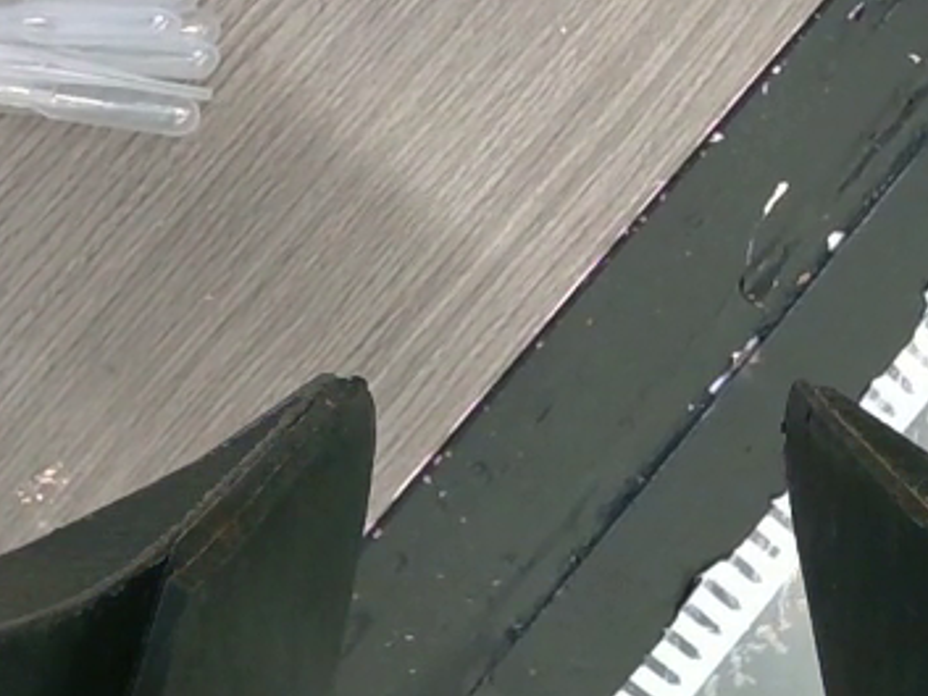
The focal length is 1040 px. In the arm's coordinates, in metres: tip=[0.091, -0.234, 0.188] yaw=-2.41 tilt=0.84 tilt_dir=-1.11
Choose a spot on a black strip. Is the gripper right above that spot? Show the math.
Black strip: at (529, 568)
Where the gripper would land: (416, 286)
Gap right in the picture: about 0.036 m
Gap up in the picture: about -0.094 m
Picture right, in the arm's axes = (cos(yaw), sin(yaw)) = (cos(-2.41), sin(-2.41)) = (-0.744, -0.668)
Picture up, in the arm's axes = (-sin(yaw), cos(yaw)) = (0.668, -0.744)
Move = gap right * picture right + gap up * picture up = 0.036 * (-0.744, -0.668) + (-0.094) * (0.668, -0.744) = (-0.090, 0.046) m
New position = tip + move = (0.091, -0.234) + (-0.090, 0.046) = (0.001, -0.188) m
Length of the move = sqrt((-0.090)^2 + 0.046^2) = 0.101 m
Lined up (within 0.02 m)? 0.101 >= 0.02, so no
